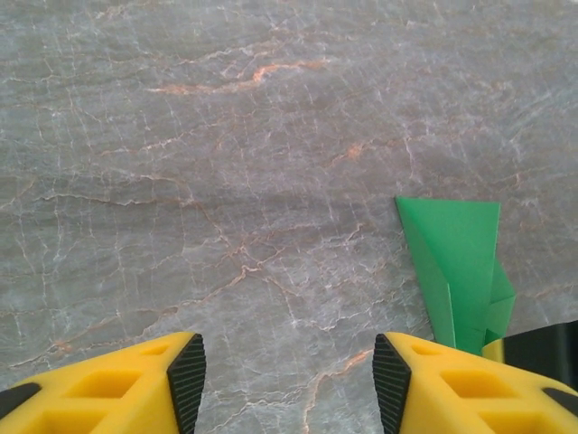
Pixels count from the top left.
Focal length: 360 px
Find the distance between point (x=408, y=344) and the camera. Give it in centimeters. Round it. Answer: 8 cm
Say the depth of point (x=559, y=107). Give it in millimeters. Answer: 451 mm
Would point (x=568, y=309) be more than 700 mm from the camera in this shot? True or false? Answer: False
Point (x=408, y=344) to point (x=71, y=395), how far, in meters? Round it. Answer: 0.07 m
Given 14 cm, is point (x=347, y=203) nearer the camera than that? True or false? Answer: False
